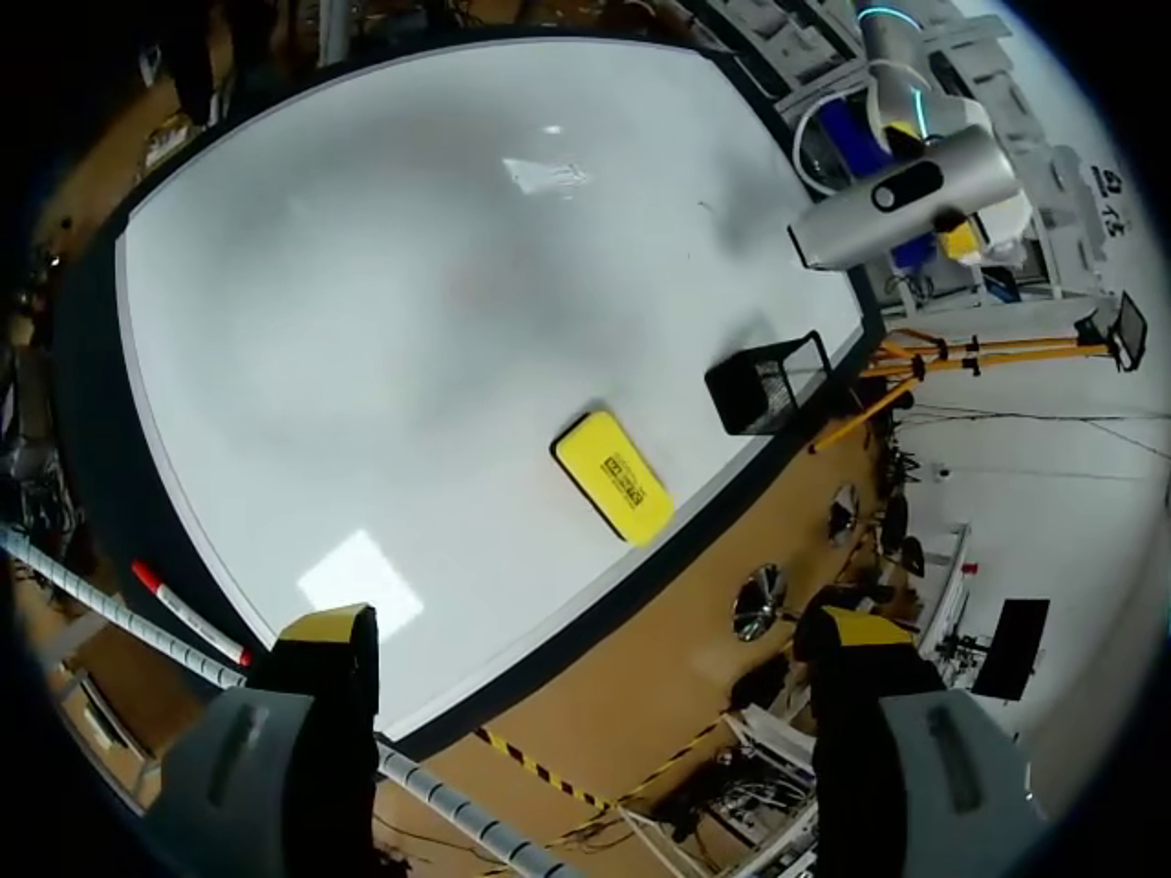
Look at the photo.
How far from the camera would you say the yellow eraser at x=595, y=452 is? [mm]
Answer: 285 millimeters.
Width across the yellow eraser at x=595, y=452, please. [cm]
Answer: 5.3 centimeters.
